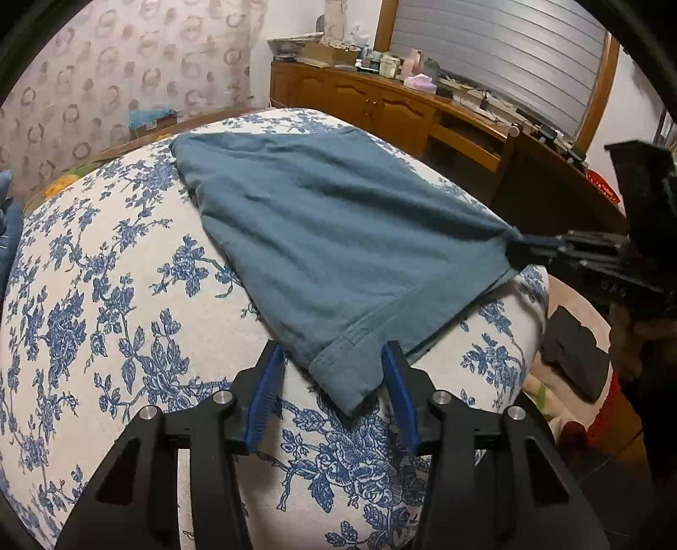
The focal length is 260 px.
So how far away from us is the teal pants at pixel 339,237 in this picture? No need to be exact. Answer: 174 millimetres.
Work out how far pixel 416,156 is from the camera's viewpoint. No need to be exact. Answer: 1179 millimetres.
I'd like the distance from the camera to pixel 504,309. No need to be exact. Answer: 172 millimetres.
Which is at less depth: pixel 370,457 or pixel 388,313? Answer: Pixel 370,457.
